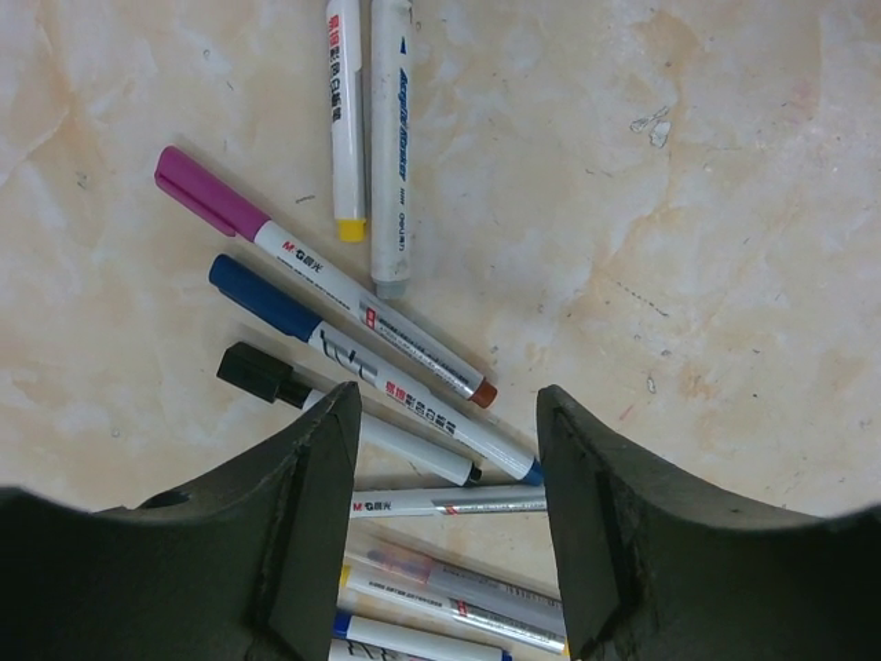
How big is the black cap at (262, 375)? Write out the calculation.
Physical span: about 3.3 cm
Edge pixels: (223, 355), (306, 397)
Apparent span = sqrt((306 - 223)^2 + (397 - 355)^2) = 93 px
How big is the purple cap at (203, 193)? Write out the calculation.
Physical span: about 3.9 cm
Edge pixels: (158, 161), (256, 232)
Apparent span = sqrt((256 - 158)^2 + (232 - 161)^2) = 121 px
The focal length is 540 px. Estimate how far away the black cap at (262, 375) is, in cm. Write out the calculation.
Depth = focal length * physical span / apparent span = 540 * 3.3 / 93 = 19.2 cm
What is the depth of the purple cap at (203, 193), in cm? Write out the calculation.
Depth = focal length * physical span / apparent span = 540 * 3.9 / 121 = 17.4 cm
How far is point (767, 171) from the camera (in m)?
0.170
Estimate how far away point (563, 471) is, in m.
0.115
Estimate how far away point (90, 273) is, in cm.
20.2
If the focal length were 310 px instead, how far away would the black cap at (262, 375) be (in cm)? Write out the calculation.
Depth = focal length * physical span / apparent span = 310 * 3.3 / 93 = 11.0 cm
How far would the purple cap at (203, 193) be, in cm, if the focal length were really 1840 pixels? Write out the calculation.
Depth = focal length * physical span / apparent span = 1840 * 3.9 / 121 = 59.3 cm
